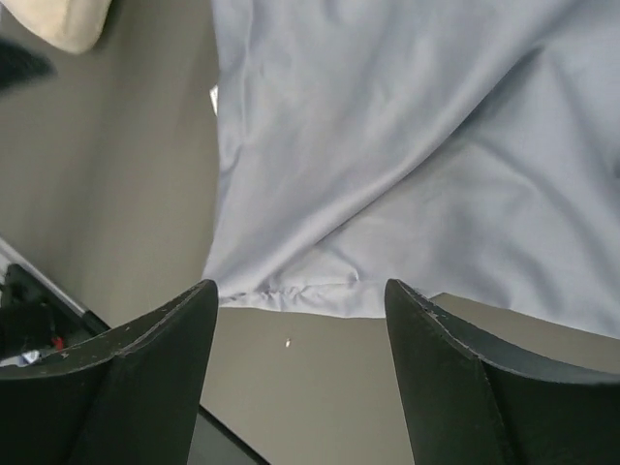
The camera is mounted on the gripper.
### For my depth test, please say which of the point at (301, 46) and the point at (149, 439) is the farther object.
the point at (301, 46)

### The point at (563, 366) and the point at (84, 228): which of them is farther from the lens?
the point at (84, 228)

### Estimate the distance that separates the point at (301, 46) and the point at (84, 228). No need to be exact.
33 centimeters

